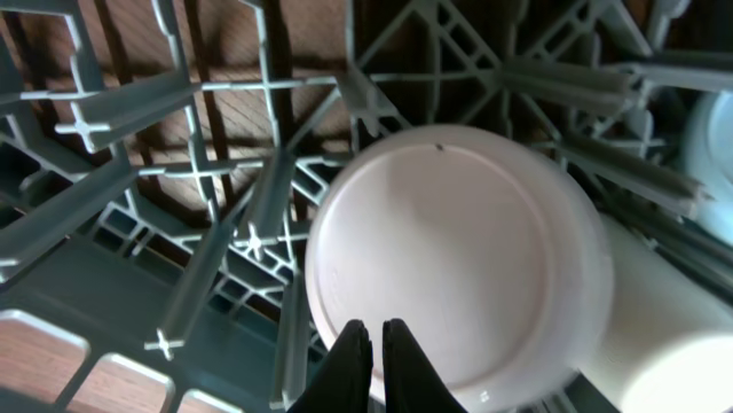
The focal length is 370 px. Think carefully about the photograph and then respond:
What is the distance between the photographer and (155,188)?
0.627 feet

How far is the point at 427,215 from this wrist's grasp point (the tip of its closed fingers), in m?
0.05

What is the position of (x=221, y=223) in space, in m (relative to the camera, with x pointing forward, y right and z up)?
(0.191, -0.076, -0.008)

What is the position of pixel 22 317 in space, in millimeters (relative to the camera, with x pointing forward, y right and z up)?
(145, -136, -43)

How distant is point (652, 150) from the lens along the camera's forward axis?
0.649ft

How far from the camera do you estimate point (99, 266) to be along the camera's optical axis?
0.592 feet

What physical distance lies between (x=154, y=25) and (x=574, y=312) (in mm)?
195

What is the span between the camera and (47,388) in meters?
0.25

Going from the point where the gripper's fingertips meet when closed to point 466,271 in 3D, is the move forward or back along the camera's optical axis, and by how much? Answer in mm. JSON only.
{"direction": "forward", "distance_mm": 19}

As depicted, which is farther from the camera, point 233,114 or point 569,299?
point 233,114

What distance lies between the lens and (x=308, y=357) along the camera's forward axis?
23.9 centimetres

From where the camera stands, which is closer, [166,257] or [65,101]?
[65,101]

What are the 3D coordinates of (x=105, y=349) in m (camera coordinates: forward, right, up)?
(0.158, -0.113, -0.061)

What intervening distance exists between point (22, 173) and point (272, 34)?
13.6 centimetres

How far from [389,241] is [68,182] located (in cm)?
16.6

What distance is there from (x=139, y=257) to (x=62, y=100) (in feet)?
0.27

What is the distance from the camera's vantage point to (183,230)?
196 mm

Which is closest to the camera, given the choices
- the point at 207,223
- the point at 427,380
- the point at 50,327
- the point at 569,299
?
the point at 427,380

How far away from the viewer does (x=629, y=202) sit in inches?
8.01

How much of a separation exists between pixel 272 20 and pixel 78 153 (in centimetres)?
11.3

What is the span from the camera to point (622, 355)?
0.15 meters

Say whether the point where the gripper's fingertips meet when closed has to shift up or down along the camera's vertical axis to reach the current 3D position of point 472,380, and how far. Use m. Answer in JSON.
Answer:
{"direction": "down", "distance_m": 0.017}

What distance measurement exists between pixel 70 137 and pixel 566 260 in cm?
21.5

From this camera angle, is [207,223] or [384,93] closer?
[384,93]

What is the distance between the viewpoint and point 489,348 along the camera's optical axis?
109 mm

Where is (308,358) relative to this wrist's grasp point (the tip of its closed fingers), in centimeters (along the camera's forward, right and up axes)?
(14.3, -3.8, -6.3)

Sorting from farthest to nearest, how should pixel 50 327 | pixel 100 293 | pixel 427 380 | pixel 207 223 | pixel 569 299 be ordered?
1. pixel 207 223
2. pixel 100 293
3. pixel 50 327
4. pixel 569 299
5. pixel 427 380
